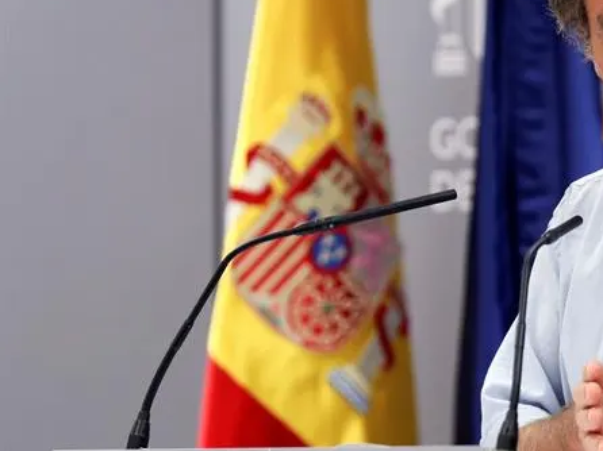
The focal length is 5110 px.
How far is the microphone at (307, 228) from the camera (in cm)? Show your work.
Opposite edges: (128, 449), (452, 191)
True size parallel to the image plane ≈ 34.6 cm
Size in pixels = sqrt((452 - 128)^2 + (449 - 191)^2) = 414 px
Depth = focal length * true size / size in pixels = 5110 * 34.6 / 414 = 427.1 cm
